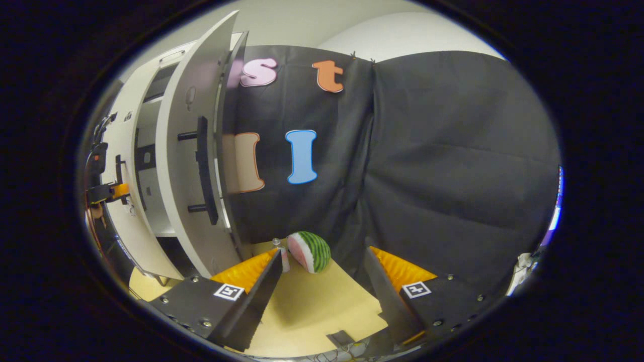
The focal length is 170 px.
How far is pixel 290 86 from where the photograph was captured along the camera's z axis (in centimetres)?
57.1

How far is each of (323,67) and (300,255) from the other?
972 millimetres

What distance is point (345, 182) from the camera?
2.651 feet

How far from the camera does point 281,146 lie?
0.637 metres

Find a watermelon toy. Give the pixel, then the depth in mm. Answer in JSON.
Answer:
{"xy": [310, 251], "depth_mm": 533}

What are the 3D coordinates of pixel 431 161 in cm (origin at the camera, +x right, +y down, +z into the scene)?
(41.8, -10.2, 50.7)

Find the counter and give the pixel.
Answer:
(311, 307)

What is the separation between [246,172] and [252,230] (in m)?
0.310

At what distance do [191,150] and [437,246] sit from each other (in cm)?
78.9

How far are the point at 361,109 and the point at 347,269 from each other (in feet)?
3.819

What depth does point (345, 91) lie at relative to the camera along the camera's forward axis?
2.164ft

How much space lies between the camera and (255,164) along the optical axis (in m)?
0.583

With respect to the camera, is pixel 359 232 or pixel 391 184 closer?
pixel 391 184

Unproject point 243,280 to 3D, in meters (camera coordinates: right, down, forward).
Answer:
(-0.054, 0.074, 0.081)

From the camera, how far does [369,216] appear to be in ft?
2.780

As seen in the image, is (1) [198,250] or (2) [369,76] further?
(2) [369,76]

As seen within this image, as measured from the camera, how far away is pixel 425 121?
19.63 inches

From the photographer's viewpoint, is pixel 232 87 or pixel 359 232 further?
pixel 359 232

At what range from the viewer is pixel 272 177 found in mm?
654
